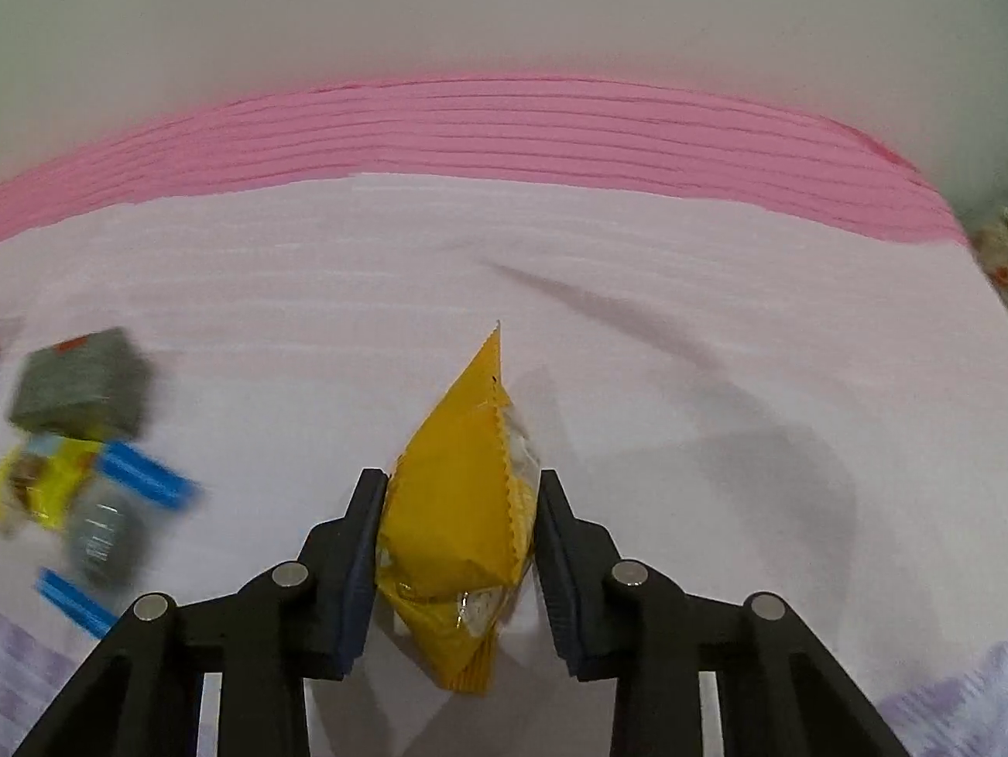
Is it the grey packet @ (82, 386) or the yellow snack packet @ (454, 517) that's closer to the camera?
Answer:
yellow snack packet
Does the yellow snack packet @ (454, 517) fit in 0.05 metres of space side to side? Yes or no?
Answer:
yes
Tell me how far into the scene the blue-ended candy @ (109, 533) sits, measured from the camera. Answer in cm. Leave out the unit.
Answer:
12.0
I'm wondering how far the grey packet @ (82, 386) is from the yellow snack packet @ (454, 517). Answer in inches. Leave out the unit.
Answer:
5.8
